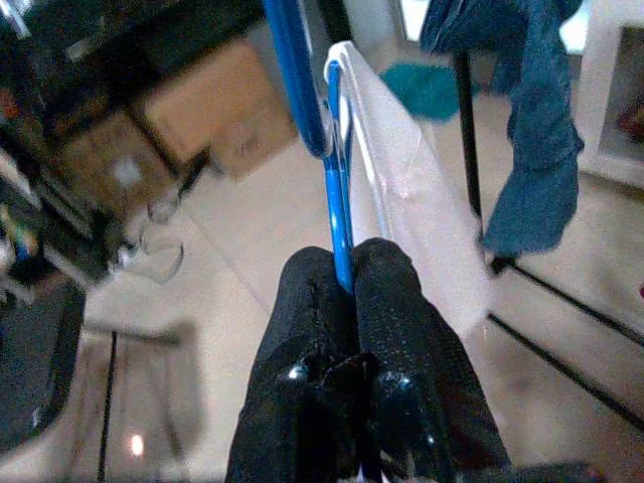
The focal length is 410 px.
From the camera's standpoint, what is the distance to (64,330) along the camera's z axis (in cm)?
87.4

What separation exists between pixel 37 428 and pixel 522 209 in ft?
2.933

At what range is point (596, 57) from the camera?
885 millimetres

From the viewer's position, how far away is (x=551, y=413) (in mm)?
805

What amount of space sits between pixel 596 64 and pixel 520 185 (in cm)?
61.4

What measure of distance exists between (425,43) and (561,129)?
188 mm

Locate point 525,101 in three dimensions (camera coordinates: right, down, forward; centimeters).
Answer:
(21.3, -14.2, 42.9)

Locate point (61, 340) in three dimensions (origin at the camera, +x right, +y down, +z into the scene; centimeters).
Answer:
(-55.6, 22.3, 85.8)

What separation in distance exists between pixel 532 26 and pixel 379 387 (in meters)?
0.447

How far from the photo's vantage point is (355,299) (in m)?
0.076

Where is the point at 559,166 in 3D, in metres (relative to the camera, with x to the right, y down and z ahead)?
(0.272, -0.080, 0.469)

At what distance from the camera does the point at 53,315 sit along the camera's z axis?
3.016 feet

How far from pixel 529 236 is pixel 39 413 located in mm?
894

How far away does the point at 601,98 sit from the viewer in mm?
921

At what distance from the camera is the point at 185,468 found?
99.8 centimetres

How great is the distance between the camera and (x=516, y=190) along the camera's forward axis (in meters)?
0.508

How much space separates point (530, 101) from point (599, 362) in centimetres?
67.3

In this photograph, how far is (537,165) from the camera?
0.470m
